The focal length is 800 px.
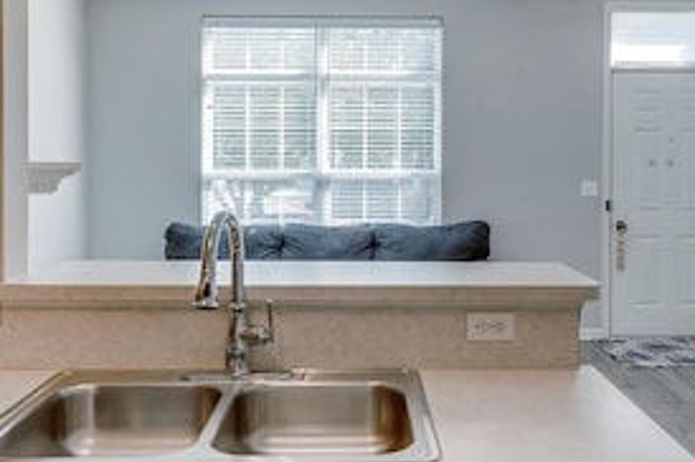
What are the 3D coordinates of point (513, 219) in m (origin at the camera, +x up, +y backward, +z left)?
(0.10, -5.89, -1.25)

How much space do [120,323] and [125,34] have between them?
14.5ft

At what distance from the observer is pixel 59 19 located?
526 cm

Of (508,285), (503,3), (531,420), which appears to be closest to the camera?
(531,420)

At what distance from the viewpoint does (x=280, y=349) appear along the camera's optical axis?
1.85 m

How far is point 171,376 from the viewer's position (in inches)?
70.7

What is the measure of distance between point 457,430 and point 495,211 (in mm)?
4559

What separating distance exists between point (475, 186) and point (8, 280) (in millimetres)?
4371

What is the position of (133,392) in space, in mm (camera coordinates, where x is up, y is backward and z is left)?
(-341, -1773, 457)

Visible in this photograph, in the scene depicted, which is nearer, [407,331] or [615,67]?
[407,331]

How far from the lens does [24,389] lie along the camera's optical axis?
5.64 feet

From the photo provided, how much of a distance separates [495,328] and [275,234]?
11.8 feet

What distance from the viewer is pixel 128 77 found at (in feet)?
19.1

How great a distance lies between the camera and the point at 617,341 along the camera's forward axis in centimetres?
579

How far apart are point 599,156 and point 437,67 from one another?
54.3 inches

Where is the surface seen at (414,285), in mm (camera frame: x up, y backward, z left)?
(-119, -1809, -155)

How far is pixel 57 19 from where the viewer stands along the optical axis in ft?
17.1

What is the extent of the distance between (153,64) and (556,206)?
3.15m

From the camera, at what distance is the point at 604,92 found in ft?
19.0

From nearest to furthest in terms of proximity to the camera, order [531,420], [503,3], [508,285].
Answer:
[531,420]
[508,285]
[503,3]

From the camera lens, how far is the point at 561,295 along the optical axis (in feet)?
5.89

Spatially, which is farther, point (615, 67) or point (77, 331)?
point (615, 67)
